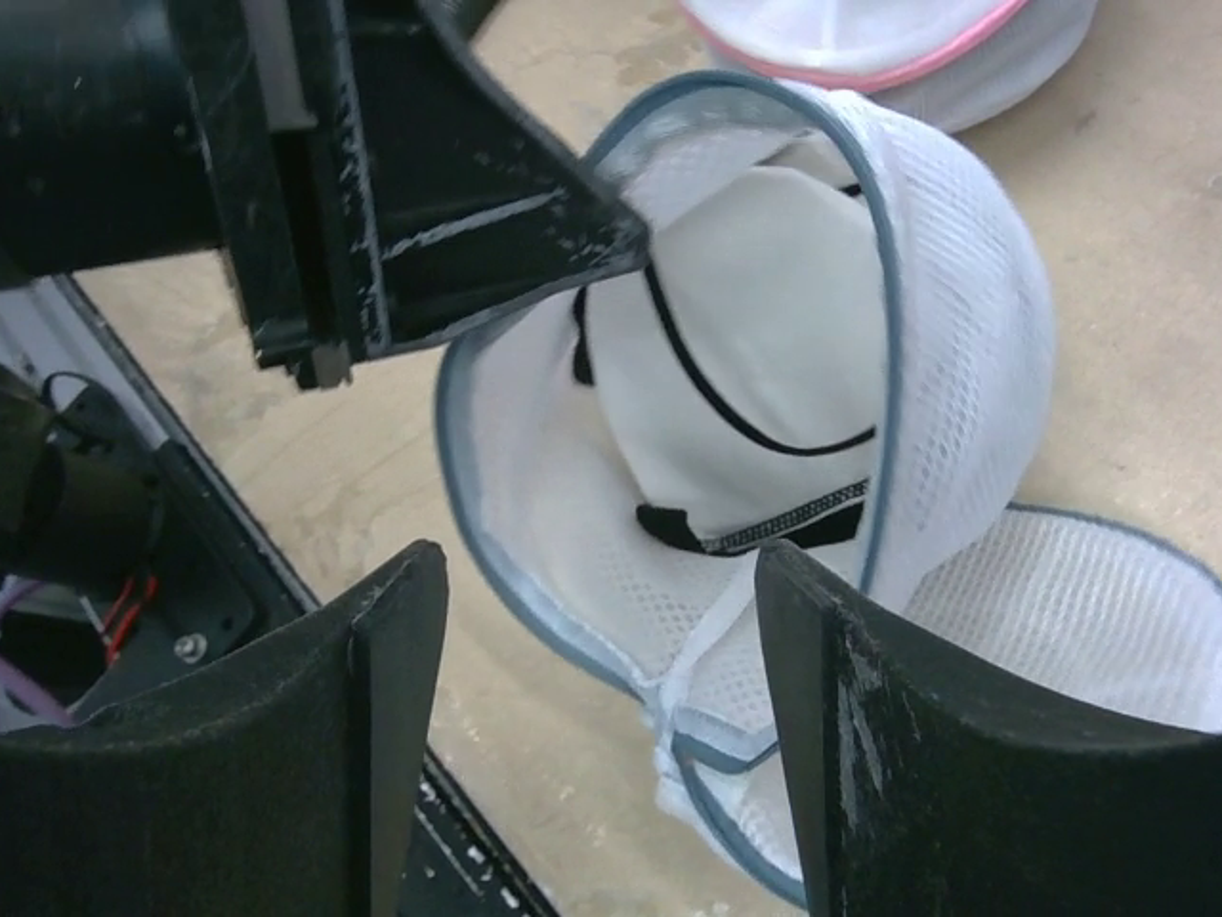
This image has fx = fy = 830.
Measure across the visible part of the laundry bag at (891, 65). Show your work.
Real size ≈ 13.0 cm
Edge pixels: (720, 65), (1062, 65)
Size in the image = 1062 - 720 = 342 px
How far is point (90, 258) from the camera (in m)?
0.14
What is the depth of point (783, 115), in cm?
18.6
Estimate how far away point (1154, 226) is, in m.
0.31
